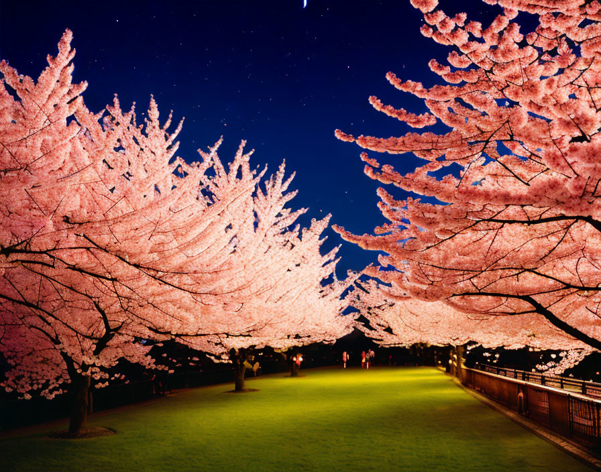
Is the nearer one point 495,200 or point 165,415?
point 495,200

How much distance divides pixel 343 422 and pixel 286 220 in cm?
805

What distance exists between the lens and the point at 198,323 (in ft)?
32.0

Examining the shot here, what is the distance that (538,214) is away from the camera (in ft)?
19.4

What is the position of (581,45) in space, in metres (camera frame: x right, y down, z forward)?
(3.16, -2.14, 4.89)

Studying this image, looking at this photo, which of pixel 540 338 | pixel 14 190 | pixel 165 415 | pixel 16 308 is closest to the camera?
pixel 14 190

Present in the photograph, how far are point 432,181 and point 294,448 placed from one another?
7.01 m

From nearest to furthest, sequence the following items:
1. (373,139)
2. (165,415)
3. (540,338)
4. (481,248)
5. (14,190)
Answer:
(14,190), (373,139), (481,248), (540,338), (165,415)

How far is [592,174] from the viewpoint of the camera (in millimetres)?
3941

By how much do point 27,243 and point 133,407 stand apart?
14552 millimetres

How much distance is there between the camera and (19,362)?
36.4ft

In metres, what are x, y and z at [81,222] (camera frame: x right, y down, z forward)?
(-2.48, -0.15, 4.91)

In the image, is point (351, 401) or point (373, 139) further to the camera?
point (351, 401)

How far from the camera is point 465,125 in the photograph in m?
5.03

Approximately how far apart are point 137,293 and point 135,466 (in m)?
4.16

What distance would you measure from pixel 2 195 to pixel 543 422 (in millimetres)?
13186

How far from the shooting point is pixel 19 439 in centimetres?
1112

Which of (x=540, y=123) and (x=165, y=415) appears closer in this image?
(x=540, y=123)

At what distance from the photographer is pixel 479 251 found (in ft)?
23.7

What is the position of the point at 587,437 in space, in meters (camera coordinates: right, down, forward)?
(5.99, 4.21, 9.08)

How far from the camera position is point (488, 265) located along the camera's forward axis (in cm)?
660

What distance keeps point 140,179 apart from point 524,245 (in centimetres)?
585

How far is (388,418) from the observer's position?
13.5 m
